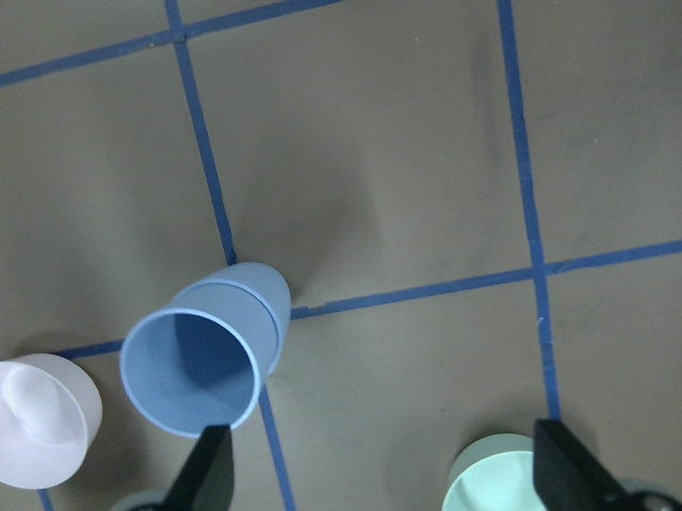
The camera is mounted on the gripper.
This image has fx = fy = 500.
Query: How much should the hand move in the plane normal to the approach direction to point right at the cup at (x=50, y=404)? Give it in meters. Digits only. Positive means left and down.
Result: 0.281, 0.111
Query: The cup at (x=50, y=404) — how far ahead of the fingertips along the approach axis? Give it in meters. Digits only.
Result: 0.281
